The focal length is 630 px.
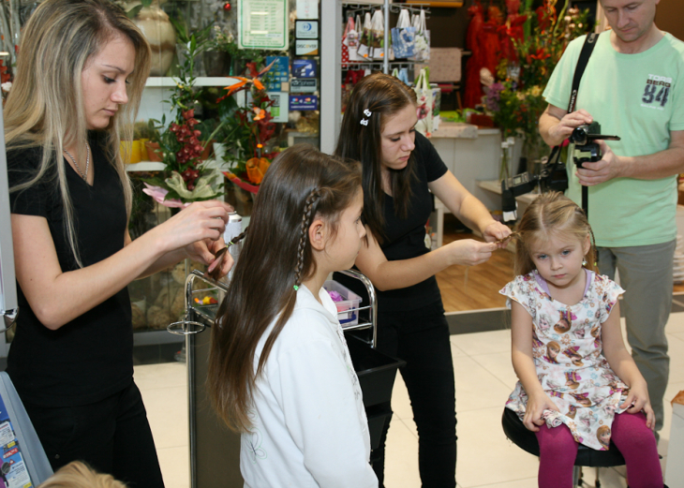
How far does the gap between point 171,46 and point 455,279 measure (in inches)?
114

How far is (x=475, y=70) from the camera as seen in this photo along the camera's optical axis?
7203 mm

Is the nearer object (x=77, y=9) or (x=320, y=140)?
(x=77, y=9)

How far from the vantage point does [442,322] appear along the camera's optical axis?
2.00 m

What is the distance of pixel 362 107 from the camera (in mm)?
1866

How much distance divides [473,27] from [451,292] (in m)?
3.78

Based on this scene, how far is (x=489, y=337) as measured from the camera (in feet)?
12.9

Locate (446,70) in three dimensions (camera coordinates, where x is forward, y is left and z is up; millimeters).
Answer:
(7383, -1225, 2033)

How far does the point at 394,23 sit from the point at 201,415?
147 inches

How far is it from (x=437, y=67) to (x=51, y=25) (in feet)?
21.5

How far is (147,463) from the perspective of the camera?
1541 millimetres

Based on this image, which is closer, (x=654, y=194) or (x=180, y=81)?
(x=654, y=194)

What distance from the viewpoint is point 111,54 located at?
1.30 metres

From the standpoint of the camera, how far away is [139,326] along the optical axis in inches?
147

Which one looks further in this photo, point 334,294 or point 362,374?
point 334,294

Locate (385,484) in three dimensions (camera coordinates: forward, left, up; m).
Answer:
(2.47, -0.17, -0.94)

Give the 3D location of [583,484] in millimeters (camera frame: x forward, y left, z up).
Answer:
(2383, -913, -912)

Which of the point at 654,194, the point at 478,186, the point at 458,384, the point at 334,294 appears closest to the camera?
the point at 334,294

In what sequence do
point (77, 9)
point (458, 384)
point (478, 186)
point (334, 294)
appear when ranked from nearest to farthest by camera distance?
1. point (77, 9)
2. point (334, 294)
3. point (458, 384)
4. point (478, 186)

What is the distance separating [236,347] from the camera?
124 cm

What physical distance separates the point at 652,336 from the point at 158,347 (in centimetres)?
260

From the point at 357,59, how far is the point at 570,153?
1.94 metres

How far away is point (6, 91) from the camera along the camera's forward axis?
3072 mm
